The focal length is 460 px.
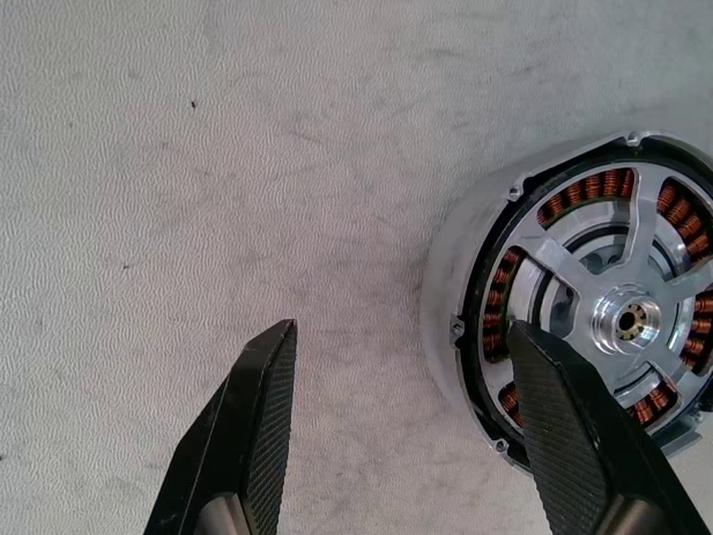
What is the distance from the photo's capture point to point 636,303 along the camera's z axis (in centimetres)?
11.6

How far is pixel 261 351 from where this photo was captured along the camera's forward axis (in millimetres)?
90

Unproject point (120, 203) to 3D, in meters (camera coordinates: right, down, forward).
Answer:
(-0.058, -0.016, 0.113)

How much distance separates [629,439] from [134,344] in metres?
0.109

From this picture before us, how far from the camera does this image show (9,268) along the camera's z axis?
0.109m

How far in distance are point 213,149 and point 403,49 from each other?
0.058 metres

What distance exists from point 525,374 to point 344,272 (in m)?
0.053

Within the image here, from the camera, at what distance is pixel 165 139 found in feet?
0.372

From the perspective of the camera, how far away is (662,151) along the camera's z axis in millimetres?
116

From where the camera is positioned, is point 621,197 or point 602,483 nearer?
point 602,483

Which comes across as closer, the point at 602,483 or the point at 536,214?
the point at 602,483

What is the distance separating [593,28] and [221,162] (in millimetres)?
115

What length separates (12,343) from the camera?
0.365 ft

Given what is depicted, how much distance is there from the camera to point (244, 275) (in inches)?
4.75

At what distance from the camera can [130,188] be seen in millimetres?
113

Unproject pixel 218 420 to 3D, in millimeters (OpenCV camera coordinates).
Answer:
(-22, 24, 72)
